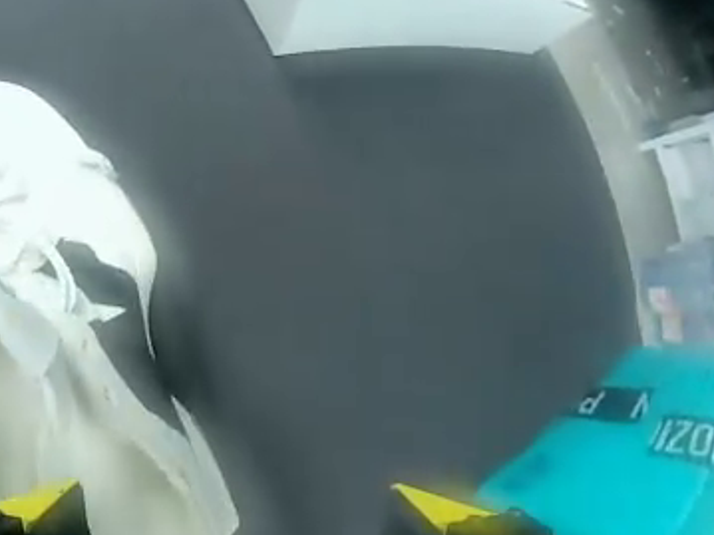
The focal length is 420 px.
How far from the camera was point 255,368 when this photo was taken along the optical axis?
0.215 metres

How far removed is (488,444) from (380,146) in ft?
0.724

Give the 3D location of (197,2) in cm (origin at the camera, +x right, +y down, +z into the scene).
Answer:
(-9.1, -18.6, 23.2)

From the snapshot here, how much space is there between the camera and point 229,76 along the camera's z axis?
233 mm

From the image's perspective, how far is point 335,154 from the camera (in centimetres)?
25.4

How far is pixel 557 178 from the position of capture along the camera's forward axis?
356 millimetres

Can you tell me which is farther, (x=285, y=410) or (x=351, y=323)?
(x=351, y=323)

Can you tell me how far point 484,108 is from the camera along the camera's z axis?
0.324 metres

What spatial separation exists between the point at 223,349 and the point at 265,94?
0.509ft

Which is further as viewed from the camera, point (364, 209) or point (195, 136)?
point (364, 209)

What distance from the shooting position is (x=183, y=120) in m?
0.217

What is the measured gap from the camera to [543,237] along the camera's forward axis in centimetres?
33.3

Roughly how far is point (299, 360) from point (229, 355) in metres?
0.039

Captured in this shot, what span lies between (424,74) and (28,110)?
265 mm

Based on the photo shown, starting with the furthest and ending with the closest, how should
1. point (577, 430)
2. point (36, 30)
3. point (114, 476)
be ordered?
point (577, 430)
point (36, 30)
point (114, 476)

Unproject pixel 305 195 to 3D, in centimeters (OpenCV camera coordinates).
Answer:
(-2.9, -4.2, 24.1)

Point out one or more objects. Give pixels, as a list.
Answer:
- shoe (38, 356)

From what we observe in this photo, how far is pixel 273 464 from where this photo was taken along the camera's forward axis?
21.3 centimetres
